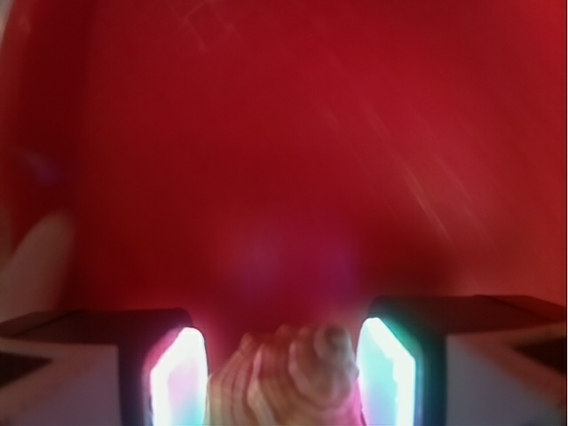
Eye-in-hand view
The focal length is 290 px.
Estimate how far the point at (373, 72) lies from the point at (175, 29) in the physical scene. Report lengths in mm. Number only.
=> 58
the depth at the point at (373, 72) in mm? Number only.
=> 80
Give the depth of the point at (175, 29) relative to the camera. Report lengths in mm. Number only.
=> 81
